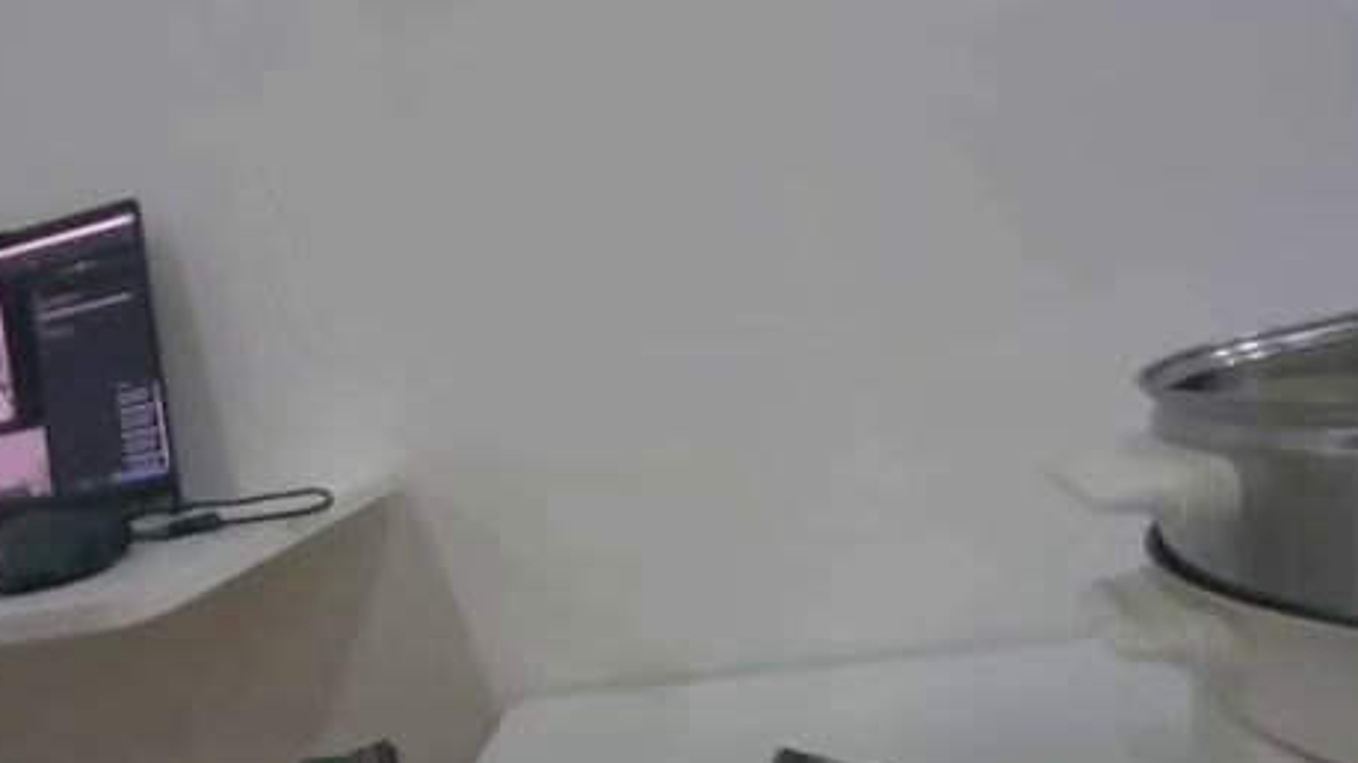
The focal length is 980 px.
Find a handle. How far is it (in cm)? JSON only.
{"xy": [1161, 480], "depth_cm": 35.6}
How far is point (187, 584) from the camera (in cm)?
53.0
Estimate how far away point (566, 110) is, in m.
0.71
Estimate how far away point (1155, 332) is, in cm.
64.9
